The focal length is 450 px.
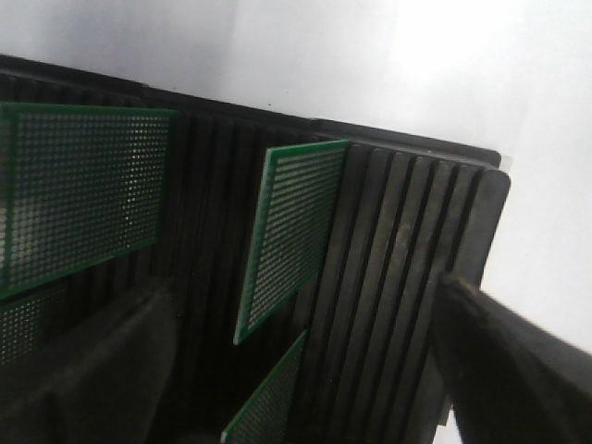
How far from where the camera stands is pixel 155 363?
0.102 m

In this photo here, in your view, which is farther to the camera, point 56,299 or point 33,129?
point 56,299

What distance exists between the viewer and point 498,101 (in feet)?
0.730

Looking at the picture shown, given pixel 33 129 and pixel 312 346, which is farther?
pixel 312 346

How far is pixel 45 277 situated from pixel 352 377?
0.140 meters

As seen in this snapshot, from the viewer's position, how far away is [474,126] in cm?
22.4

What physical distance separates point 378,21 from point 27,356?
201mm

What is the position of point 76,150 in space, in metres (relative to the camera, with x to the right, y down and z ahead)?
(-0.073, -0.017, 0.152)

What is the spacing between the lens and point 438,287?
0.110 metres

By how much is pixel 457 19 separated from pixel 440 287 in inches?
6.24

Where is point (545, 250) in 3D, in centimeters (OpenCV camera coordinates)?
(12.6, 2.5, 23.1)

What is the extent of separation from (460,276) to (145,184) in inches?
5.58

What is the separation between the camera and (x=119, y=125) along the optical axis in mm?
167

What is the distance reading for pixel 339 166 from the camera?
0.196 meters

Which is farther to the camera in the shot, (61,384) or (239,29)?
(239,29)

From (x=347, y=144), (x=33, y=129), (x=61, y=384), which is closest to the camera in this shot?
(x=61, y=384)

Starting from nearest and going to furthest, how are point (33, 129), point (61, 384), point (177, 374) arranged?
point (61, 384)
point (33, 129)
point (177, 374)

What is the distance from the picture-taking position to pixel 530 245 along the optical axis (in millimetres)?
231

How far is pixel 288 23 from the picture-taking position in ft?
0.725

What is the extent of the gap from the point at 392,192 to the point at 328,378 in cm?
9.4

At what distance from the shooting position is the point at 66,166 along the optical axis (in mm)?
150

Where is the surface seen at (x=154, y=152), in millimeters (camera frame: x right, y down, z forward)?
(-59, -20, 189)

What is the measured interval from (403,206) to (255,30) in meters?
0.111
